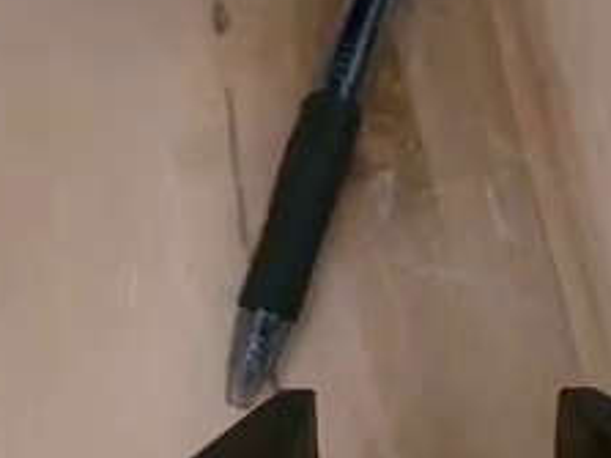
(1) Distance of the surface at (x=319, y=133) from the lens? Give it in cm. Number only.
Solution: 15.7
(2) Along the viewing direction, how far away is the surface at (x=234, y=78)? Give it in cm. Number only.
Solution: 16.8
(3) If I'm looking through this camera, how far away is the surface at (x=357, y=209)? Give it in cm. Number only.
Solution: 15.8
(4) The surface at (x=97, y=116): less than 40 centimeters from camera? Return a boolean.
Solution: true
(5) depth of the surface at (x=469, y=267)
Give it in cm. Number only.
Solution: 15.2
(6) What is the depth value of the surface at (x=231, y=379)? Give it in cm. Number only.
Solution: 15.1
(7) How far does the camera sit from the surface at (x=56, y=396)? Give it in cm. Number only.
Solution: 15.5
